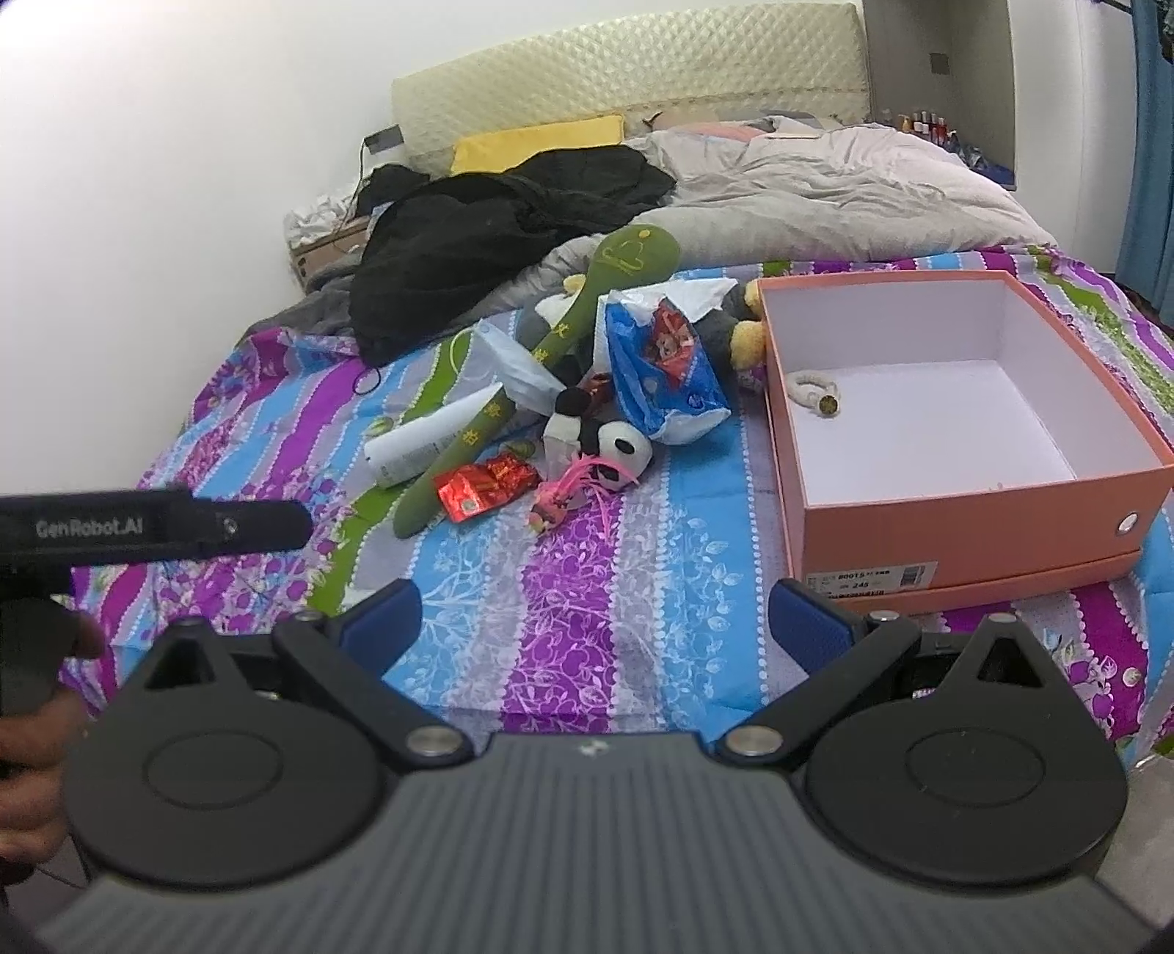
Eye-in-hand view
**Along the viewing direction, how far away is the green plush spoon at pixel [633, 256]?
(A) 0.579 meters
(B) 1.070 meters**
(A) 0.579 meters

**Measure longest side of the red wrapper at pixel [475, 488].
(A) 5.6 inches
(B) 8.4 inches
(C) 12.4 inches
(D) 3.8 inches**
(D) 3.8 inches

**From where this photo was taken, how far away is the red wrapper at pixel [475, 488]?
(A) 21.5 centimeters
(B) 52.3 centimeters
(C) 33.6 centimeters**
(B) 52.3 centimeters

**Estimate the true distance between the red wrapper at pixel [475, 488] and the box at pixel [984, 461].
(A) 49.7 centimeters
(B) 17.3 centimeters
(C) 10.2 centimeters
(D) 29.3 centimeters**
(A) 49.7 centimeters

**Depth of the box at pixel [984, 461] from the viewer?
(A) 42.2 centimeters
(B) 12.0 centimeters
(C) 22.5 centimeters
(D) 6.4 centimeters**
(A) 42.2 centimeters

